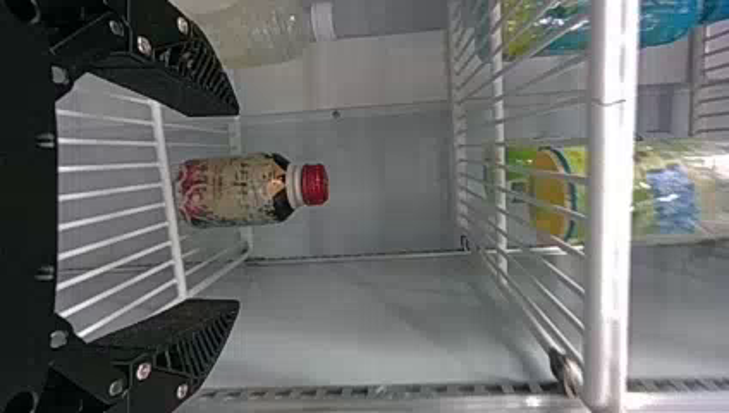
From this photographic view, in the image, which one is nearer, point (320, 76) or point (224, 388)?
point (224, 388)

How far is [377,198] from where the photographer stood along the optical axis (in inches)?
19.35

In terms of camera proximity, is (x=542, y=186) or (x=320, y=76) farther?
(x=320, y=76)

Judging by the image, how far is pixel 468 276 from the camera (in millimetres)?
384

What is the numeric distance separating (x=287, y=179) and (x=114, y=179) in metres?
0.292

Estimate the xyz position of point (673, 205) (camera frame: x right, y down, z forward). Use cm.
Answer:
(15.2, 0.0, 18.6)

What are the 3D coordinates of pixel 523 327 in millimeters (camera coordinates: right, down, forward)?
(110, 88, 267)

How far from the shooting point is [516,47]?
0.295 metres

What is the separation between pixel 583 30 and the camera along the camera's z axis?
0.291 meters

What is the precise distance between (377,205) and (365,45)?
0.201m

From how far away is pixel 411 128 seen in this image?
1.564 feet

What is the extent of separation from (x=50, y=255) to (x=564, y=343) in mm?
212

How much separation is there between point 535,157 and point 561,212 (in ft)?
0.152

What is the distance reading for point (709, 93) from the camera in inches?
16.75

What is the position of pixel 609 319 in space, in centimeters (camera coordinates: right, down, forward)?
(9.4, 4.5, 14.6)

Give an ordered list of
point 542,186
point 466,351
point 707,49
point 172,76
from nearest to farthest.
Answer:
point 172,76, point 542,186, point 466,351, point 707,49

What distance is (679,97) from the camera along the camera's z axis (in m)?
0.451

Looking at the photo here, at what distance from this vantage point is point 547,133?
479mm

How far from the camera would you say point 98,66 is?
0.392 feet

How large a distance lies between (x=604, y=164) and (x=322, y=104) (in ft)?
1.268

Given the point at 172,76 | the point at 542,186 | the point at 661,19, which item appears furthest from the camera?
the point at 661,19

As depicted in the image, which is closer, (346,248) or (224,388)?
(224,388)

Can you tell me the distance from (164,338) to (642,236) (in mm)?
224
